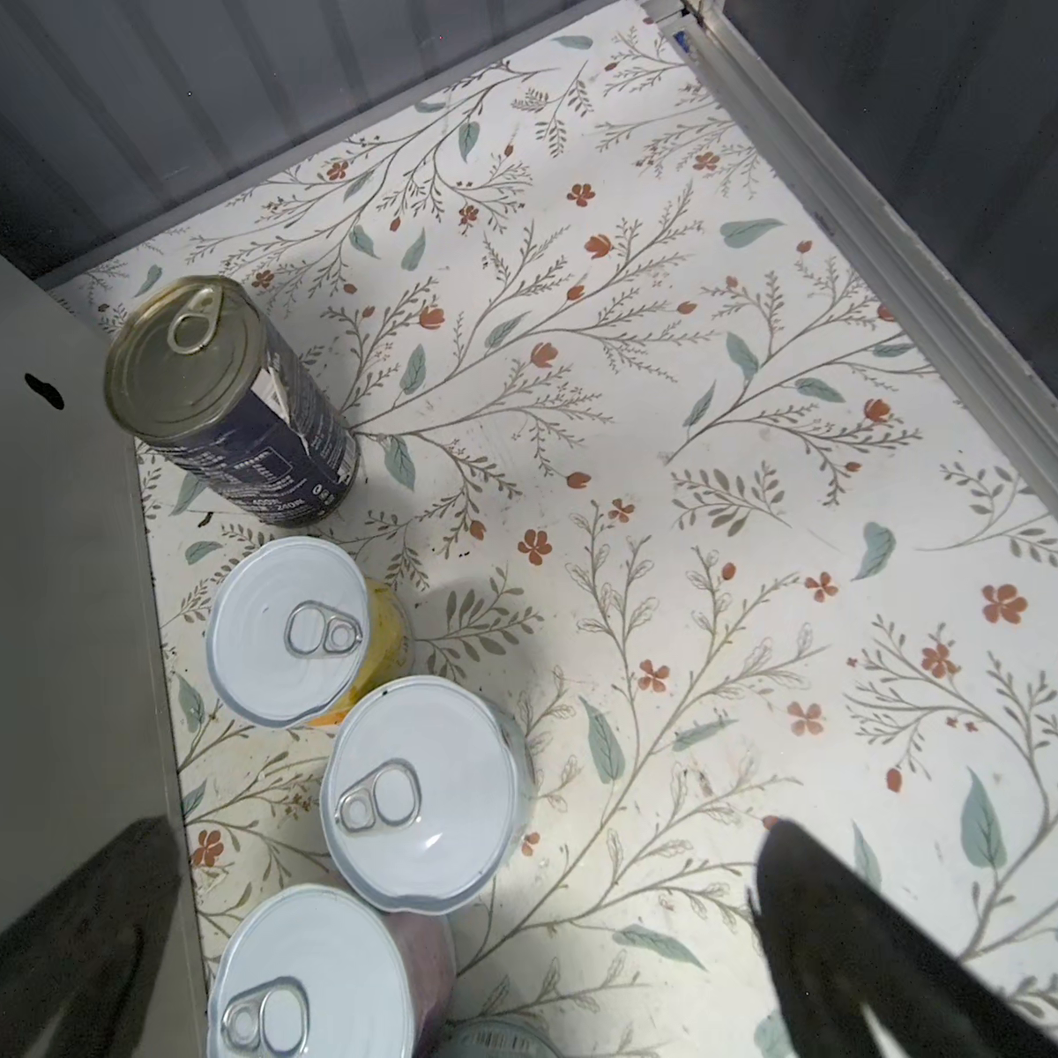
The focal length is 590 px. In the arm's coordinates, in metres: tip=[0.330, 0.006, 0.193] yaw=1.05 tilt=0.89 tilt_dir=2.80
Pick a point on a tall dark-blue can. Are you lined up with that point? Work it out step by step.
Tall dark-blue can: at (228, 402)
Going straight down, the gripper lands at: (550, 811)
Error right in the image ~ -0.110 m
Error up in the image ~ 0.141 m
Image right, in the arm's axes = (cos(yaw), sin(yaw)) = (cos(1.05), sin(1.05)) = (0.498, 0.867)
Image up, in the arm's axes = (-sin(yaw), cos(yaw)) = (-0.867, 0.498)
Move = error right * image right + error up * image up = -0.110 * (0.498, 0.867) + 0.141 * (-0.867, 0.498) = (-0.177, -0.025) m
Goal = tip + move = (0.330, 0.006) + (-0.177, -0.025) = (0.153, -0.019) m
Distance to move = sqrt((-0.177)**2 + (-0.025)**2) = 0.179 m
Lined up (within 0.02 m)? 0.179 >= 0.02, so no
